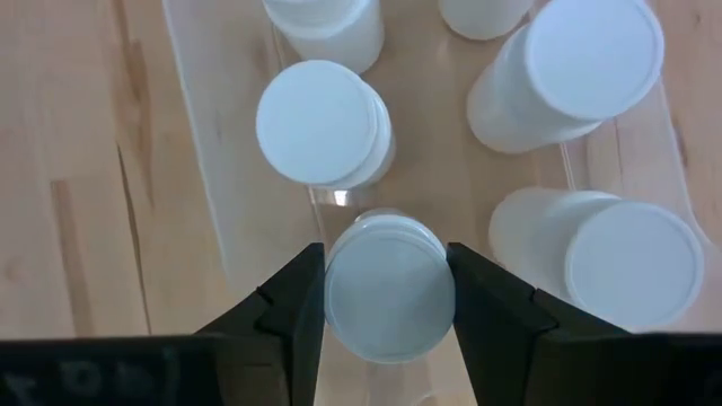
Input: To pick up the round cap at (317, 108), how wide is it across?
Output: 3.5 centimetres
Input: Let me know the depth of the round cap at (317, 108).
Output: 10.6 centimetres
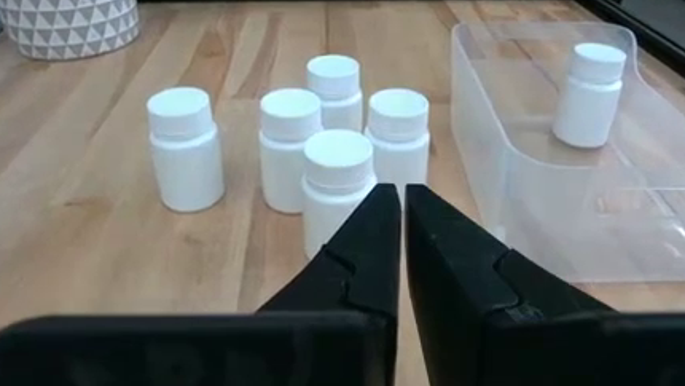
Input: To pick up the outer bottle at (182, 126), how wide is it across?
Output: 3.9 centimetres
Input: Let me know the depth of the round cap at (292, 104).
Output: 30.5 centimetres
